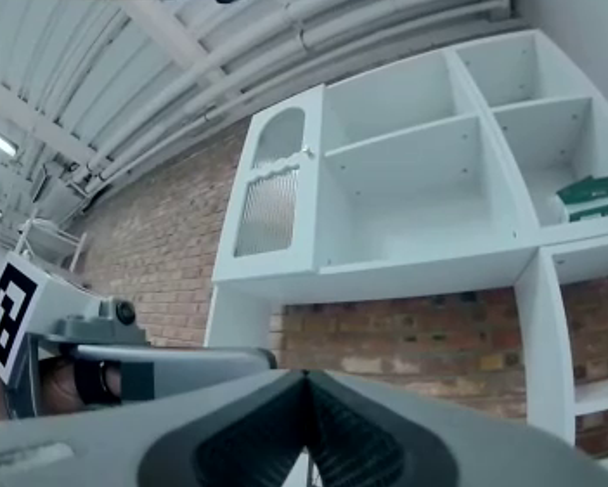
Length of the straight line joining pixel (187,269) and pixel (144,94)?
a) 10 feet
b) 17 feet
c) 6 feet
c) 6 feet
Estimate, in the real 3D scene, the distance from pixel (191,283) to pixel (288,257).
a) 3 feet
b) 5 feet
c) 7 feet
a) 3 feet
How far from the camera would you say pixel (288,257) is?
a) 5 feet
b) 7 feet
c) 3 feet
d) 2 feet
d) 2 feet
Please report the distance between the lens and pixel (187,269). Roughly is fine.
4 feet.
